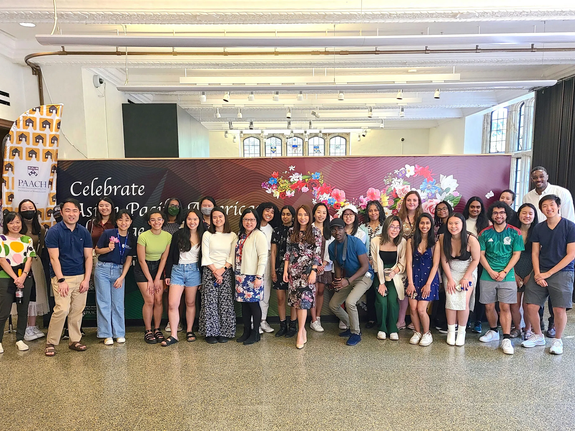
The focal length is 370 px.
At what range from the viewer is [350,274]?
4.17 meters

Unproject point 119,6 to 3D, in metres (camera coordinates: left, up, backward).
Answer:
(1.78, 2.22, -3.96)

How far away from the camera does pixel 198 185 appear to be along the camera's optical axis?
475 cm

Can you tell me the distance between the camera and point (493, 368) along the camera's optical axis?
11.5ft

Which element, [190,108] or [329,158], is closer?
[329,158]

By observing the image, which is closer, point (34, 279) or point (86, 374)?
point (86, 374)

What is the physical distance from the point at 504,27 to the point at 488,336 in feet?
13.6

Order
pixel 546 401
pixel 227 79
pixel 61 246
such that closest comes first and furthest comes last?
pixel 546 401 < pixel 61 246 < pixel 227 79

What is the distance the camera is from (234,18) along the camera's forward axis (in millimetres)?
4074

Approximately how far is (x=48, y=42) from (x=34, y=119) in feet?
4.97

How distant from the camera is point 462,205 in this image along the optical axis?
483 centimetres

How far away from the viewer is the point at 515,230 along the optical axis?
393 centimetres

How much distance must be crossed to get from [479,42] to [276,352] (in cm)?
362

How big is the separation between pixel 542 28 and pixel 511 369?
4.61 metres

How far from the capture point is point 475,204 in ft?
14.1

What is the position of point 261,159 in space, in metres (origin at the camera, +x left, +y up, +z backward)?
(0.34, 0.72, -4.81)

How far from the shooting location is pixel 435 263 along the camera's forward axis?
396cm

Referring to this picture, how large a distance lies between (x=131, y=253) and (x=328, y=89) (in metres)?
3.66

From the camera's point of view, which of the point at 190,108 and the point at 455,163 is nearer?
the point at 455,163

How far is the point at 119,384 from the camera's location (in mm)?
3248

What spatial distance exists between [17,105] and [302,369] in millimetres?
5450

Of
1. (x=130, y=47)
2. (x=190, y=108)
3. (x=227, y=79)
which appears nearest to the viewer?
(x=130, y=47)

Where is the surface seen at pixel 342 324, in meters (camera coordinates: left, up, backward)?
(-0.67, -1.33, -4.54)
